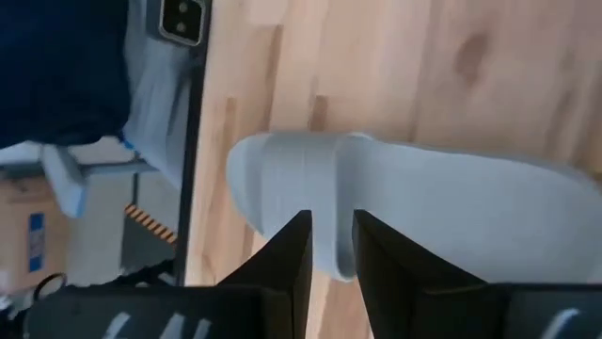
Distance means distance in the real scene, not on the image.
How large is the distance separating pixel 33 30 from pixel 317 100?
0.644 m

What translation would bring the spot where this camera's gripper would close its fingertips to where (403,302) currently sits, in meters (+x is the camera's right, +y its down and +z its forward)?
(0.010, 0.009, -0.046)

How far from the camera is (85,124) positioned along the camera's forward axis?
0.650 metres

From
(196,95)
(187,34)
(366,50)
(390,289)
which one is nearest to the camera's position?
(390,289)

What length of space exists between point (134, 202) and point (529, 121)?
2.075 metres

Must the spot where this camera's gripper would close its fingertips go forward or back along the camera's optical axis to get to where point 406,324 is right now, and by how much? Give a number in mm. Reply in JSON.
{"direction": "back", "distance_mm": 47}

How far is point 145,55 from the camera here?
25.08 inches

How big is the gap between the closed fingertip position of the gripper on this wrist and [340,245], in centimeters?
9.4

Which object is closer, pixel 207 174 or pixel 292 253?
pixel 292 253

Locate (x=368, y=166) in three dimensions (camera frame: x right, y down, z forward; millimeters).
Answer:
(41, -3, 204)

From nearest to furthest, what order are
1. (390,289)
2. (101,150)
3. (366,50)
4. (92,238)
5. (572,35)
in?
(390,289), (572,35), (366,50), (101,150), (92,238)

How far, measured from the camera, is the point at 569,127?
177 millimetres

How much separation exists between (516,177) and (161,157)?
68.1cm

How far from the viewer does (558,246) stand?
16.2 cm

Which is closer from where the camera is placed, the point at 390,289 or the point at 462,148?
the point at 390,289

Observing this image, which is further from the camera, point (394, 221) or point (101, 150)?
point (101, 150)

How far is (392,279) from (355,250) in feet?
0.104

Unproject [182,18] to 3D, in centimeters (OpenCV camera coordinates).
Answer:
(-11.7, -14.4, 28.7)

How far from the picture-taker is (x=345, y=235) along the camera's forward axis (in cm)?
20.0

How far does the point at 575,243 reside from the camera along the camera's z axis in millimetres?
158

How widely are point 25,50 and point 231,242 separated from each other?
1.957 ft

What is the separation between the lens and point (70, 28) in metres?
0.588

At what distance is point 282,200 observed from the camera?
217mm

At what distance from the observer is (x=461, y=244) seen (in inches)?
7.33

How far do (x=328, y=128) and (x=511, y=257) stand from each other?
154mm

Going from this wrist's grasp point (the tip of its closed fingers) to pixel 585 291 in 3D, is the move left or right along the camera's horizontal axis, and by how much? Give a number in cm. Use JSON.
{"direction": "right", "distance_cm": 2.2}

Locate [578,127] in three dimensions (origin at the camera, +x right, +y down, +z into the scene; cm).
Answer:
(15.7, -2.5, 17.5)
